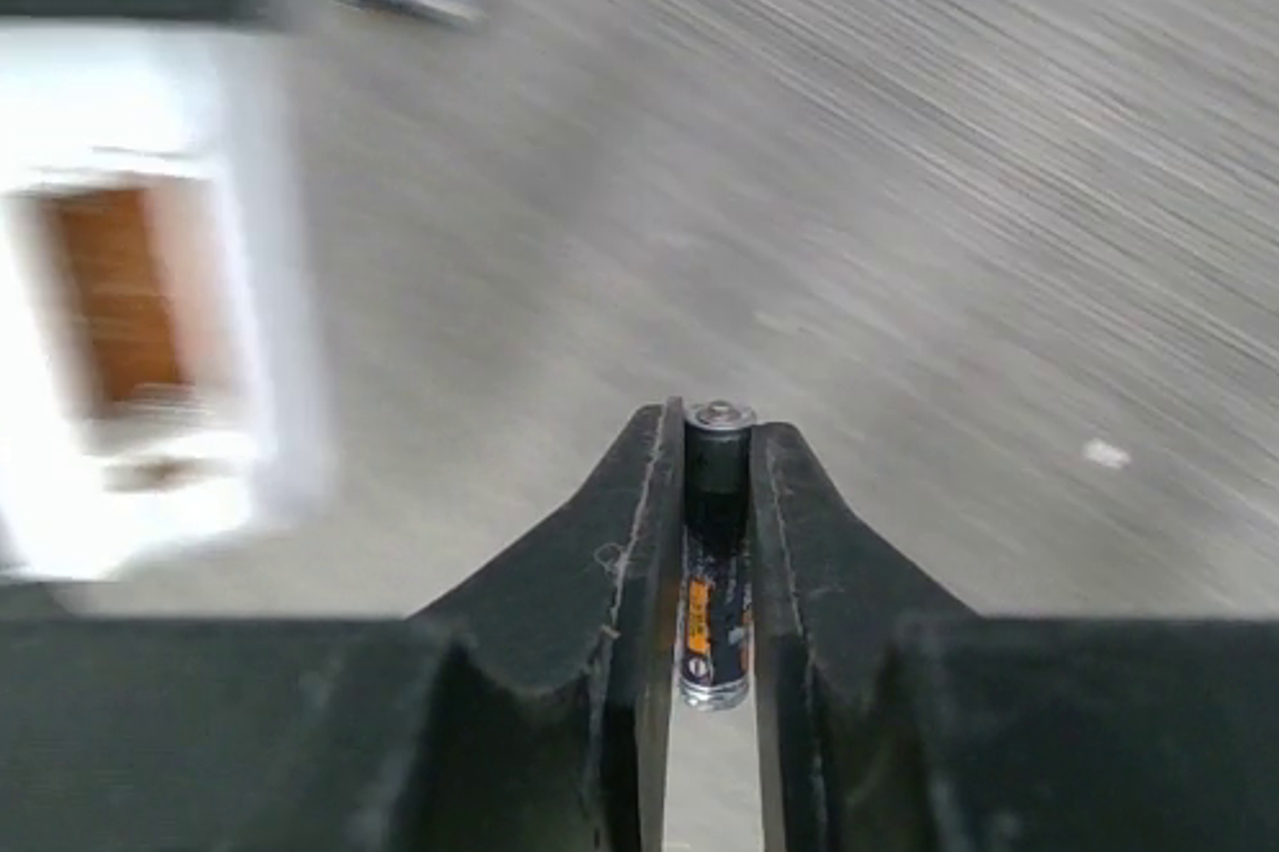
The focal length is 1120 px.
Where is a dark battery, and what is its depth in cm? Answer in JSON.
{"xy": [716, 559], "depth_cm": 13.7}
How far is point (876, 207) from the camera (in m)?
0.26
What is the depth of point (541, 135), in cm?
28.5
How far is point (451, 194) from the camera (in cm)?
28.9
